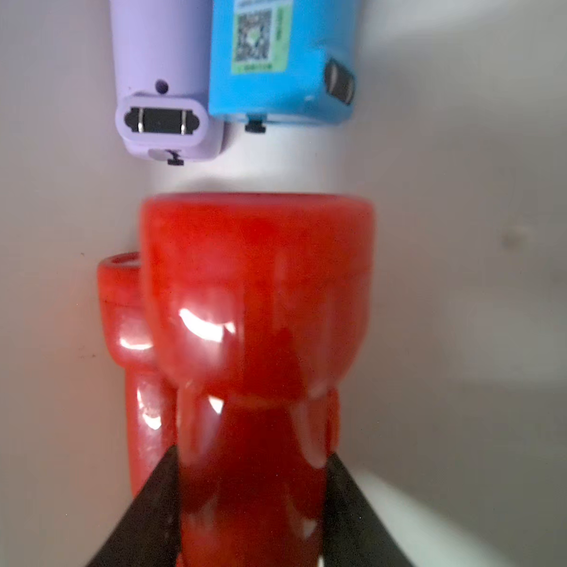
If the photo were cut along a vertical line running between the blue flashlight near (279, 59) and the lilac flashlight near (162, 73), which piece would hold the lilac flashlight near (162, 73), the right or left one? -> Left.
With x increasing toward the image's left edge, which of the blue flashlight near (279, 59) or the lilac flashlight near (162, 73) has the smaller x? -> The blue flashlight.
